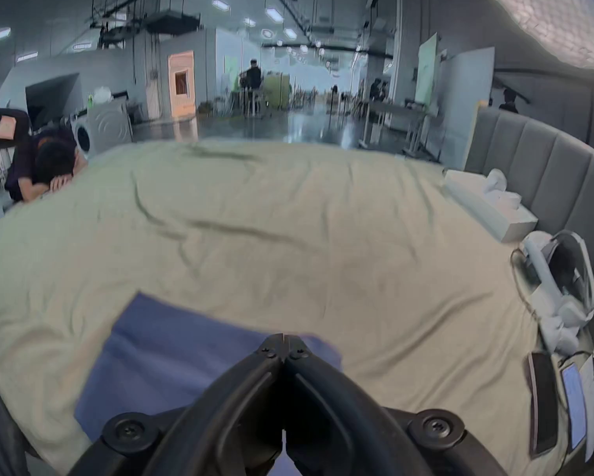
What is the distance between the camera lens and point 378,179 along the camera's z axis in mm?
624

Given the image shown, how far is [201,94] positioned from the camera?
566.9 centimetres

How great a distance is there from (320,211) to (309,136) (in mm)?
3495

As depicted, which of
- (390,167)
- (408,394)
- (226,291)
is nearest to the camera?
(408,394)

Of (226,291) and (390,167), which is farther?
(390,167)

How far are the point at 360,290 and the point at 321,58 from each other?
23.293ft

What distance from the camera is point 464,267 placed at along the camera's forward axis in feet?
1.091

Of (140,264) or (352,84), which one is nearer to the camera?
(140,264)

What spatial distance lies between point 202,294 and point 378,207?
0.395 metres

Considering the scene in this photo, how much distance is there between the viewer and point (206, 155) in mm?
718

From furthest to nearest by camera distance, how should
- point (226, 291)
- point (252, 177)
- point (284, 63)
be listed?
point (284, 63)
point (252, 177)
point (226, 291)

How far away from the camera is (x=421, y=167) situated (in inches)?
32.11

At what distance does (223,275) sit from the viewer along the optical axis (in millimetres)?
280

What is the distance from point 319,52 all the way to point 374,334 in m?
7.237

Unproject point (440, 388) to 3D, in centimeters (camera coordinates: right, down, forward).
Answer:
(15.6, 15.7, 17.0)

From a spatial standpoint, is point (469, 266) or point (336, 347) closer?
point (336, 347)

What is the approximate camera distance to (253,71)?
4972 millimetres

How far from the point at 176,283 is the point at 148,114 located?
7.968 metres

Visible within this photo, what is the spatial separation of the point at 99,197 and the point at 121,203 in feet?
0.408

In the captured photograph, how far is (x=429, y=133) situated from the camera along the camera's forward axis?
132.89 inches

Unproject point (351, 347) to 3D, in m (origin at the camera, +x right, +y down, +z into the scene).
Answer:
(0.059, 0.114, 0.215)

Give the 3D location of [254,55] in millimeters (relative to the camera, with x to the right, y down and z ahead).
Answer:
(-1149, -5427, 5124)

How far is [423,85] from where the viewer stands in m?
2.952
